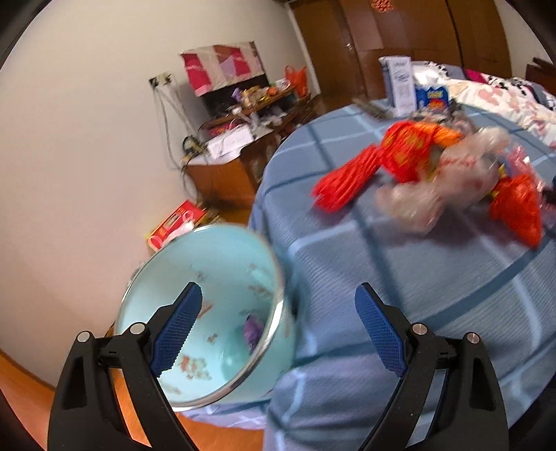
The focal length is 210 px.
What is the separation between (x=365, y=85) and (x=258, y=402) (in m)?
3.80

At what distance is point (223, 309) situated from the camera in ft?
1.19

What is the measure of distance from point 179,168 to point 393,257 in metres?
1.47

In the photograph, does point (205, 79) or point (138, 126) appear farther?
point (205, 79)

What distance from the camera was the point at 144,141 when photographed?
3.517 ft

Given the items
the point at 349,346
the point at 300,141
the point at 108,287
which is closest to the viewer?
the point at 349,346

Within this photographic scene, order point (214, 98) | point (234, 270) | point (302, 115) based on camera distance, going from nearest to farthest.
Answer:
1. point (234, 270)
2. point (214, 98)
3. point (302, 115)

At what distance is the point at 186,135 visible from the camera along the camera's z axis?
1339mm

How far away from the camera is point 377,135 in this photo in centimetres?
31.3

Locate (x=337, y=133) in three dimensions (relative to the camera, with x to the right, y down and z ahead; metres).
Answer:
(0.107, -0.168, 0.355)

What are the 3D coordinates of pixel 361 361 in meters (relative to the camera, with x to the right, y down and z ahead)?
(0.059, 0.096, 0.122)

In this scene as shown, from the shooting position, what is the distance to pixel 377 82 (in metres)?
2.54

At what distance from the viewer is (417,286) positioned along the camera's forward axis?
0.384 ft

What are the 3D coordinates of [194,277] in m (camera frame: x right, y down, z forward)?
(-0.130, 0.081, 0.313)

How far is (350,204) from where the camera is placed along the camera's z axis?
0.666 feet

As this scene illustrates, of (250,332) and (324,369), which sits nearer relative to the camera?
(324,369)

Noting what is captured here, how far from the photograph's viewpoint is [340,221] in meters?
0.19

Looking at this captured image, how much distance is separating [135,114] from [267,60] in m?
1.91

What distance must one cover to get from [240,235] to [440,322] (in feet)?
0.73

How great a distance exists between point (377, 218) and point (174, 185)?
1.41 meters

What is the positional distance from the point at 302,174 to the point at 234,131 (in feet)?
3.18

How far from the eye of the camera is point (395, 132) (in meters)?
0.18

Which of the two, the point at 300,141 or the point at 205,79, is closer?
the point at 300,141
